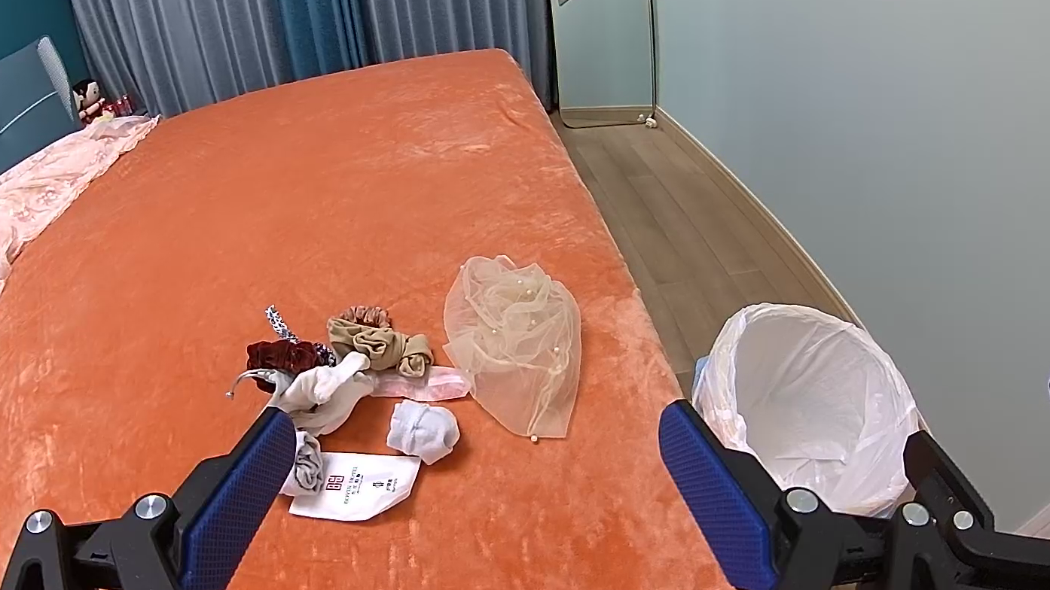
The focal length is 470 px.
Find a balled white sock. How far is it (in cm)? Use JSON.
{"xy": [423, 430], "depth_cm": 36.3}
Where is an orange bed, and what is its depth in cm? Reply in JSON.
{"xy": [321, 205], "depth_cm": 76.0}
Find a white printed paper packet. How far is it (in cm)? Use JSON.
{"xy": [360, 484], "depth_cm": 35.8}
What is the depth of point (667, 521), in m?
0.31
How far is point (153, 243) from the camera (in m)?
0.75
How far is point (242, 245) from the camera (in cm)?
69.5
